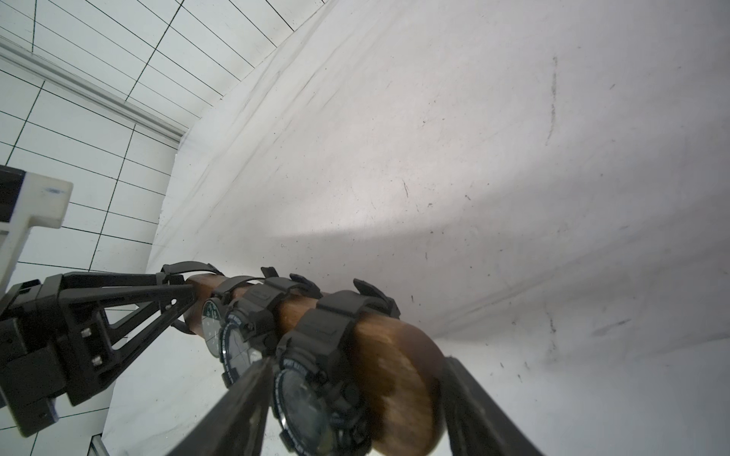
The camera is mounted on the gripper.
What direction, left or right, puts the gripper in line with the chunky watch seen at (312, 394)?
left
How far laterally do the gripper fingers have to travel to be aligned with the bar seen at (394, 375)?
0.6 in right
From what the wrist cam shows, up or down to be dead-on the chunky watch seen at (312, 394)?
down
